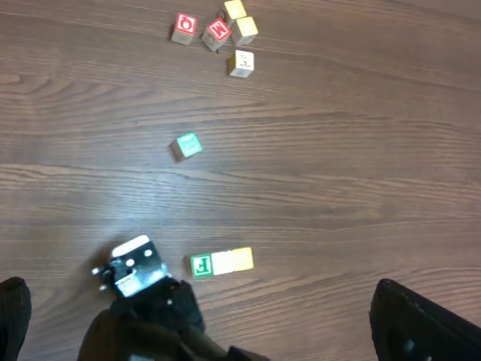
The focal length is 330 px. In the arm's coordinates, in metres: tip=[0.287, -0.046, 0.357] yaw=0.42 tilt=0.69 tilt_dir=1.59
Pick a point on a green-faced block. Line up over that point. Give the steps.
Green-faced block: at (186, 145)
Spot straight below the gripper: (111, 248)
Offset right in the image ≈ 0.094 m
Offset up in the image ≈ 0.143 m
Image right, in the arm's axes = (cos(yaw), sin(yaw)) = (cos(0.42), sin(0.42)) = (0.913, 0.408)
Image up, in the arm's axes = (-sin(yaw), cos(yaw)) = (-0.408, 0.913)
Move = offset right × image right + offset up × image up = 0.094 × (0.913, 0.408) + 0.143 × (-0.408, 0.913) = (0.027, 0.169) m
Target = tip + move = (0.287, -0.046) + (0.027, 0.169) = (0.314, 0.123) m
Distance to move = √(0.027² + 0.169²) = 0.171 m
Lined up to begin with (within 0.02 m)? 0.171 ≥ 0.02, so no
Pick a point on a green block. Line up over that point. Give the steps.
Green block: at (201, 261)
Spot straight below the gripper: (111, 248)
Offset right in the image ≈ 0.119 m
Offset up in the image ≈ -0.016 m
Image right, in the arm's axes = (cos(yaw), sin(yaw)) = (cos(0.42), sin(0.42)) = (0.913, 0.408)
Image up, in the arm's axes = (-sin(yaw), cos(yaw)) = (-0.408, 0.913)
Move = offset right × image right + offset up × image up = 0.119 × (0.913, 0.408) + (-0.016) × (-0.408, 0.913) = (0.115, 0.034) m
Target = tip + move = (0.287, -0.046) + (0.115, 0.034) = (0.402, -0.012) m
Distance to move = √(0.115² + 0.034²) = 0.120 m
Lined up to begin with (within 0.02 m)? 0.120 ≥ 0.02, so no
